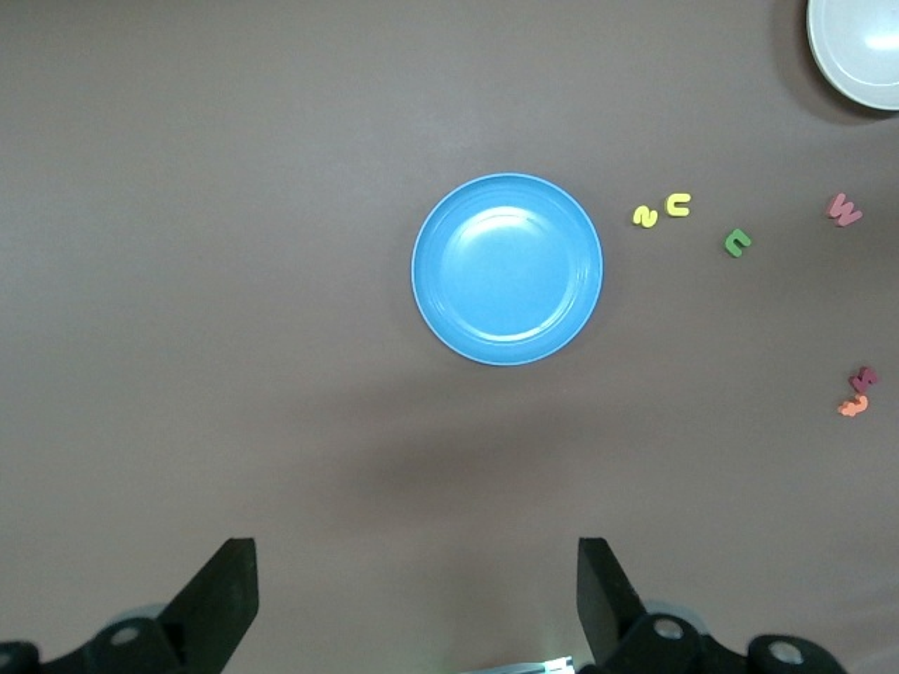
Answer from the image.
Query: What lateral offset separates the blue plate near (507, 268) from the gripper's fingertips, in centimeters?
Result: It's 6.7 cm right.
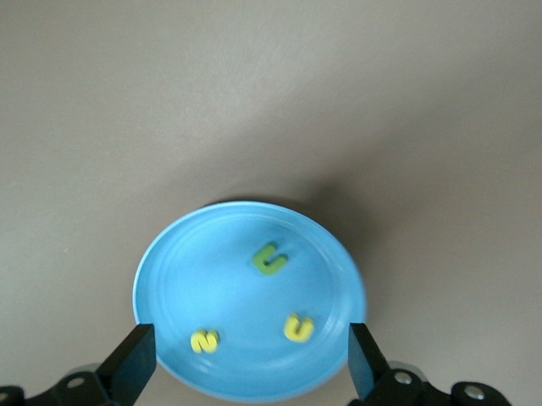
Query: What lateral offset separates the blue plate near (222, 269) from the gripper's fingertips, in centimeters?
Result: It's 3.5 cm left.
